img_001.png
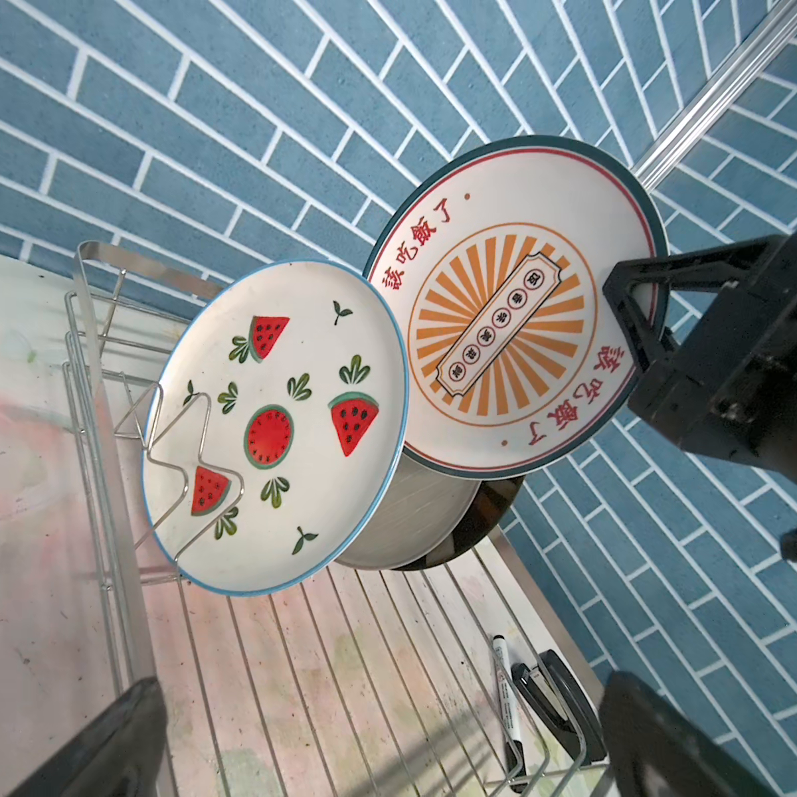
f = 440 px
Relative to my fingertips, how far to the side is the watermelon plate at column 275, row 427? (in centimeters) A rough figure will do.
Lining my fingers up with the watermelon plate at column 275, row 427 takes a sideways move of 7 cm left.
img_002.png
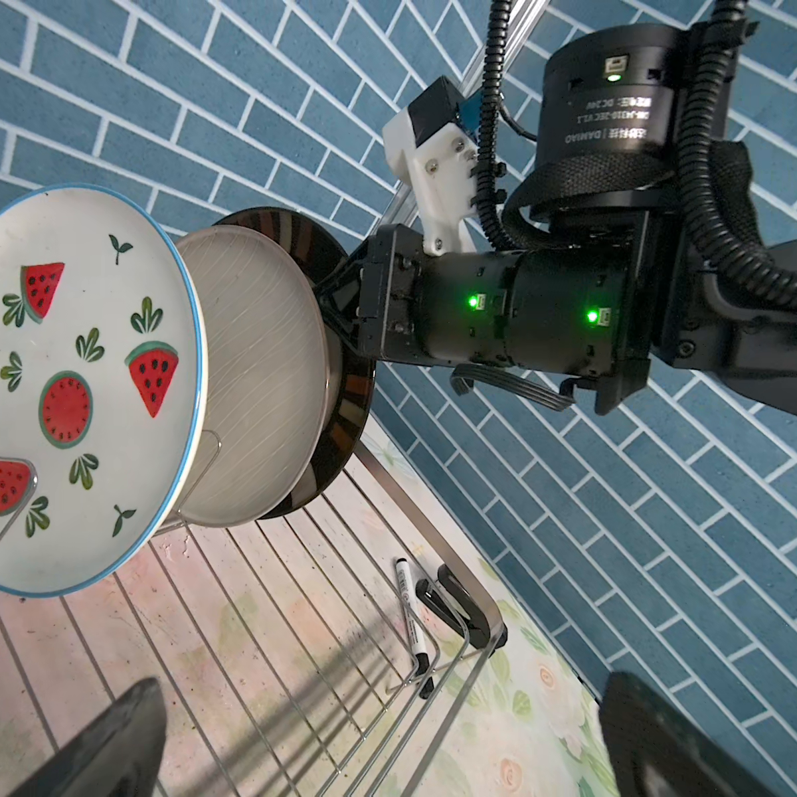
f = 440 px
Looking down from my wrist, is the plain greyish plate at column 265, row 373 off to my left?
yes
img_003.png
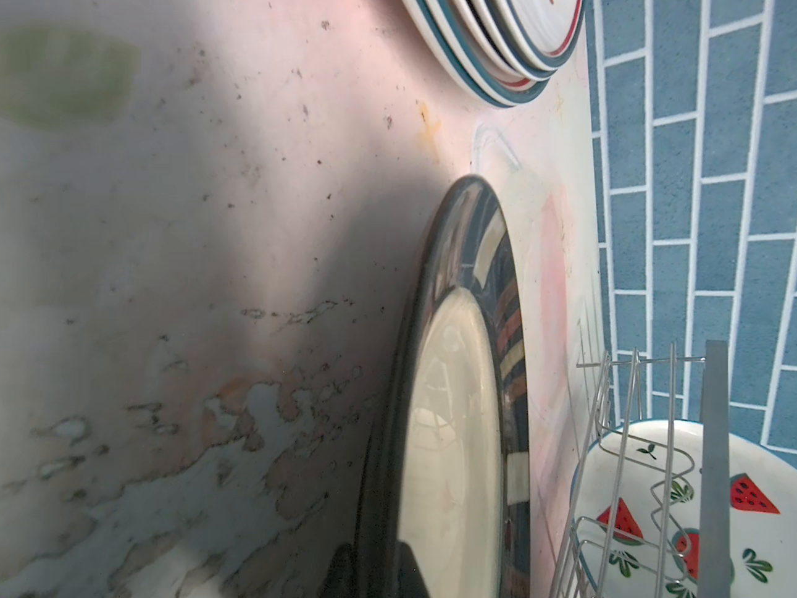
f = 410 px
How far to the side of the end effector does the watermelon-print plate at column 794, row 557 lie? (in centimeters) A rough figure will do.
With respect to the gripper tips, the lateral displacement of the watermelon-print plate at column 794, row 557 is 32 cm right.
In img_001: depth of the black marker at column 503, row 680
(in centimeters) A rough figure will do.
The depth of the black marker at column 503, row 680 is 45 cm.
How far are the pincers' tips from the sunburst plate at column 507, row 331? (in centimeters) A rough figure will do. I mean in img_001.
The straight-line distance between the gripper tips and the sunburst plate at column 507, row 331 is 21 cm.
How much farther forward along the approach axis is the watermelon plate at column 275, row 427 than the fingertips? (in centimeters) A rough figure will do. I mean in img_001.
The gripper's remaining advance to be level with the watermelon plate at column 275, row 427 is 20 cm.
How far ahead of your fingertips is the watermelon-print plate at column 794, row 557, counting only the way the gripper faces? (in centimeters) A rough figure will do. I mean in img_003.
The approach depth from the fingertips to the watermelon-print plate at column 794, row 557 is about 14 cm.
